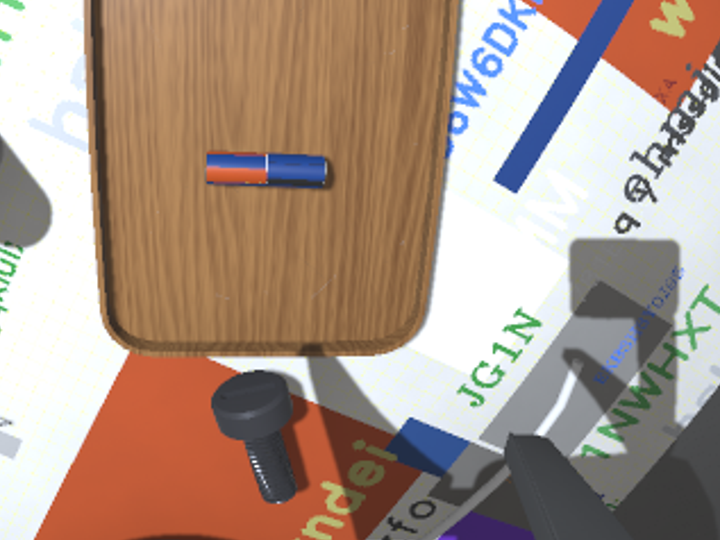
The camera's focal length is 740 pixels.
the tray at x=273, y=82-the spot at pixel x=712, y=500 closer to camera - the tray at x=273, y=82
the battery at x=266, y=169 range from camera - 30.3 cm
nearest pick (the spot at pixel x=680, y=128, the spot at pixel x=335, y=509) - the spot at pixel x=680, y=128
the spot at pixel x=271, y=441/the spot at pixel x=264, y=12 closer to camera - the spot at pixel x=264, y=12
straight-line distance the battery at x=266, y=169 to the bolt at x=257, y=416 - 11.3 cm
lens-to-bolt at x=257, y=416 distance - 33.0 cm
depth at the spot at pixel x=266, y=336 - 35.3 cm
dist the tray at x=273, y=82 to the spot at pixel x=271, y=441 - 17.0 cm
